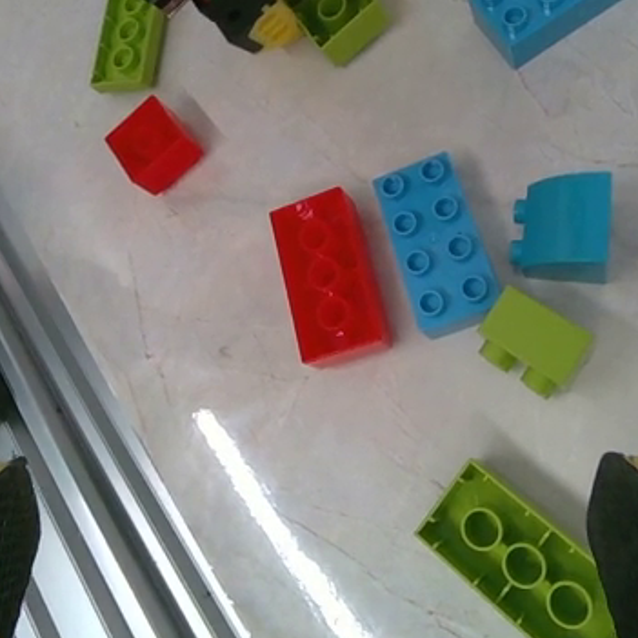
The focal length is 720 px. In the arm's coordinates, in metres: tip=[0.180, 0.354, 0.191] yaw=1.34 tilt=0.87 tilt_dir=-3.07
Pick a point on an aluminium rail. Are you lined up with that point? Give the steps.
Aluminium rail: pixel (0, 335)
Where the gripper would land if lowered vertically: (477, 496)
Offset right in the picture ≈ -0.226 m
Offset up in the picture ≈ 0.077 m
Picture right, in the arm's axes = (cos(yaw), sin(yaw)) = (cos(1.34), sin(1.34)) = (0.229, 0.973)
Picture up, in the arm's axes = (-sin(yaw), cos(yaw)) = (-0.973, 0.229)
Move = offset right × picture right + offset up × picture up = -0.226 × (0.229, 0.973) + 0.077 × (-0.973, 0.229) = (-0.127, -0.202) m
Goal = tip + move = (0.180, 0.354) + (-0.127, -0.202) = (0.053, 0.152) m
Distance to move = √((-0.127)² + (-0.202)²) = 0.239 m
Lined up (within 0.02 m)? 0.239 ≥ 0.02, so no
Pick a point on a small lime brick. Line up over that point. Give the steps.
Small lime brick: pixel (537, 340)
Where the gripper would land if lowered vertically: (477, 496)
Offset right in the picture ≈ 0.026 m
Offset up in the picture ≈ 0.047 m
Picture right, in the arm's axes = (cos(yaw), sin(yaw)) = (cos(1.34), sin(1.34)) = (0.229, 0.973)
Picture up, in the arm's axes = (-sin(yaw), cos(yaw)) = (-0.973, 0.229)
Move = offset right × picture right + offset up × picture up = 0.026 × (0.229, 0.973) + 0.047 × (-0.973, 0.229) = (-0.040, 0.036) m
Goal = tip + move = (0.180, 0.354) + (-0.040, 0.036) = (0.140, 0.390) m
Distance to move = √((-0.040)² + 0.036²) = 0.054 m
Lined up already (within 0.02 m)? 0.054 ≥ 0.02, so no
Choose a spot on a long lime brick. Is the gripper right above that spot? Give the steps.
Long lime brick: pixel (522, 568)
Where the gripper would land if lowered vertically: (477, 496)
Offset right in the picture ≈ 0.012 m
Offset up in the picture ≈ -0.021 m
Picture right, in the arm's axes = (cos(yaw), sin(yaw)) = (cos(1.34), sin(1.34)) = (0.229, 0.973)
Picture up, in the arm's axes = (-sin(yaw), cos(yaw)) = (-0.973, 0.229)
Move = offset right × picture right + offset up × picture up = 0.012 × (0.229, 0.973) + (-0.021) × (-0.973, 0.229) = (0.023, 0.007) m
Goal = tip + move = (0.180, 0.354) + (0.023, 0.007) = (0.203, 0.361) m
Distance to move = √(0.023² + 0.007²) = 0.024 m
Lined up (within 0.02 m)? 0.024 ≥ 0.02, so no
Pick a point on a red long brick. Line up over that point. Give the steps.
Red long brick: pixel (331, 277)
Where the gripper would land if lowered vertically: (477, 496)
Offset right in the picture ≈ -0.047 m
Offset up in the picture ≈ 0.080 m
Picture right, in the arm's axes = (cos(yaw), sin(yaw)) = (cos(1.34), sin(1.34)) = (0.229, 0.973)
Picture up, in the arm's axes = (-sin(yaw), cos(yaw)) = (-0.973, 0.229)
Move = offset right × picture right + offset up × picture up = -0.047 × (0.229, 0.973) + 0.080 × (-0.973, 0.229) = (-0.089, -0.027) m
Goal = tip + move = (0.180, 0.354) + (-0.089, -0.027) = (0.091, 0.327) m
Distance to move = √((-0.089)² + (-0.027)²) = 0.093 m
Lined up already (within 0.02 m)? 0.093 ≥ 0.02, so no
